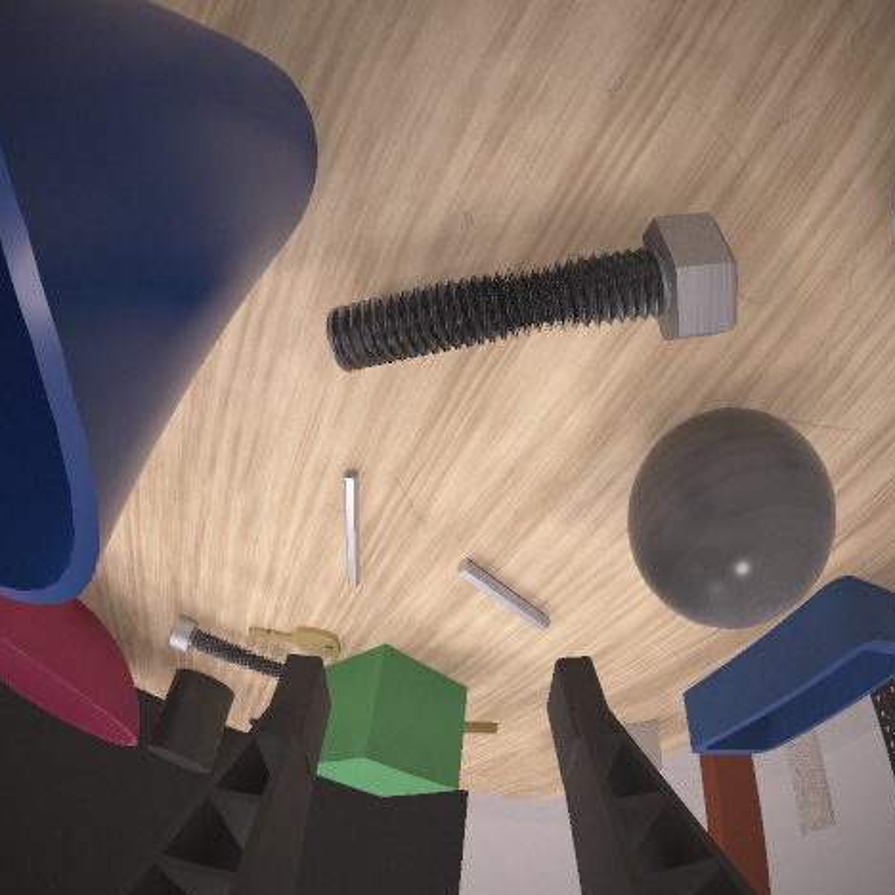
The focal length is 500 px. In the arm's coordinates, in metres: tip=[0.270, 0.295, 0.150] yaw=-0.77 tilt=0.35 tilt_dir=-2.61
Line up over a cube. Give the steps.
Cube: pixel (392, 725)
Spot straight below the gripper: (457, 520)
Gap right in the image ≈ -0.022 m
Gap up in the image ≈ -0.097 m
Image right, in the arm's axes = (cos(yaw), sin(yaw)) = (cos(-0.77), sin(-0.77)) = (0.718, -0.696)
Image up, in the arm's axes = (-sin(yaw), cos(yaw)) = (0.696, 0.718)
Move = gap right × image right + gap up × image up = -0.022 × (0.718, -0.696) + (-0.097) × (0.696, 0.718) = (-0.083, -0.054) m
New position = tip + move = (0.270, 0.295) + (-0.083, -0.054) = (0.187, 0.241) m
Distance to move = √((-0.083)² + (-0.054)²) = 0.099 m
Lined up to begin with (within 0.02 m)? 0.099 ≥ 0.02, so no
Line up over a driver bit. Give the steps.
Driver bit: pixel (352, 524)
Spot straight below the gripper: (457, 520)
Gap right in the image ≈ -0.035 m
Gap up in the image ≈ -0.003 m
Image right, in the arm's axes = (cos(yaw), sin(yaw)) = (cos(-0.77), sin(-0.77)) = (0.718, -0.696)
Image up, in the arm's axes = (-sin(yaw), cos(yaw)) = (0.696, 0.718)
Move = gap right × image right + gap up × image up = -0.035 × (0.718, -0.696) + (-0.003) × (0.696, 0.718) = (-0.027, 0.022) m
New position = tip + move = (0.270, 0.295) + (-0.027, 0.022) = (0.243, 0.317) m
Distance to move = √((-0.027)² + 0.022²) = 0.035 m
Lined up to begin with (within 0.02 m)? 0.035 ≥ 0.02, so no
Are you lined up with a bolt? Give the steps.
Bolt: pixel (607, 289)
Spot straight below the gripper: (457, 520)
Gap right in the image ≈ 0.028 m
Gap up in the image ≈ 0.087 m
Image right, in the arm's axes = (cos(yaw), sin(yaw)) = (cos(-0.77), sin(-0.77)) = (0.718, -0.696)
Image up, in the arm's axes = (-sin(yaw), cos(yaw)) = (0.696, 0.718)
Move = gap right × image right + gap up × image up = 0.028 × (0.718, -0.696) + 0.087 × (0.696, 0.718) = (0.081, 0.043) m
New position = tip + move = (0.270, 0.295) + (0.081, 0.043) = (0.351, 0.338) m
Distance to move = √(0.081² + 0.043²) = 0.092 m
Lined up (within 0.02 m)? 0.092 ≥ 0.02, so no
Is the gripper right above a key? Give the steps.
Key: pixel (305, 639)
Spot straight below the gripper: (457, 520)
Gap right in the image ≈ -0.069 m
Gap up in the image ≈ -0.089 m
Image right, in the arm's axes = (cos(yaw), sin(yaw)) = (cos(-0.77), sin(-0.77)) = (0.718, -0.696)
Image up, in the arm's axes = (-sin(yaw), cos(yaw)) = (0.696, 0.718)
Move = gap right × image right + gap up × image up = -0.069 × (0.718, -0.696) + (-0.089) × (0.696, 0.718) = (-0.111, -0.016) m
New position = tip + move = (0.270, 0.295) + (-0.111, -0.016) = (0.159, 0.279) m
Distance to move = √((-0.111)² + (-0.016)²) = 0.112 m
Lined up (within 0.02 m)? 0.112 ≥ 0.02, so no
